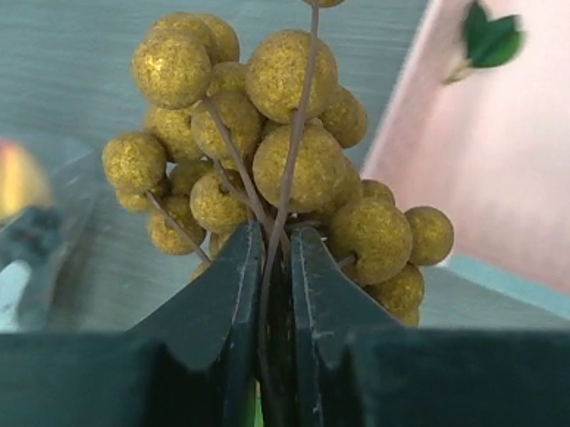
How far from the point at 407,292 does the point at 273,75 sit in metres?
0.07

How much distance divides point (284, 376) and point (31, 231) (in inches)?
15.00

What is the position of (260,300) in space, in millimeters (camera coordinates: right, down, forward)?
(-5, 17, 117)

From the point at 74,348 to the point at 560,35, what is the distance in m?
0.45

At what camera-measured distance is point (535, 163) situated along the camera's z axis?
1.300 feet

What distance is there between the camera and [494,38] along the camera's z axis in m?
0.41

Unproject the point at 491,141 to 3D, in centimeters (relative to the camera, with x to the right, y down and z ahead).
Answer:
(14.7, -5.2, 40.8)

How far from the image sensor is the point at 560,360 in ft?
0.11

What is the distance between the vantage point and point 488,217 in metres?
0.40

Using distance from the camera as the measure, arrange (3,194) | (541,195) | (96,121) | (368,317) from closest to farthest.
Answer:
(368,317) < (541,195) < (3,194) < (96,121)

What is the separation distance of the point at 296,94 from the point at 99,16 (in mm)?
463

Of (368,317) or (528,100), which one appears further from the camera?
(528,100)

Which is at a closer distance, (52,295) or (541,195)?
(541,195)

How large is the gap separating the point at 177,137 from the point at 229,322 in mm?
101

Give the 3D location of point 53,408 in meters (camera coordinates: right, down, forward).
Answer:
(-0.013, 0.011, 0.033)

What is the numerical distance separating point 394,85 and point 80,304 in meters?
0.32

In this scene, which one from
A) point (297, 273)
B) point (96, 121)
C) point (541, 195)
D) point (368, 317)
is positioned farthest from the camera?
point (96, 121)

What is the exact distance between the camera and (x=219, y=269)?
0.11m

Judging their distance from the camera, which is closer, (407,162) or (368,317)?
(368,317)

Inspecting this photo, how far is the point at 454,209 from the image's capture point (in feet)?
1.34

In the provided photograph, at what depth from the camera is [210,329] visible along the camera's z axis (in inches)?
3.25

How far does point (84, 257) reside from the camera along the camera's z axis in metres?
0.50

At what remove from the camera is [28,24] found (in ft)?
1.88
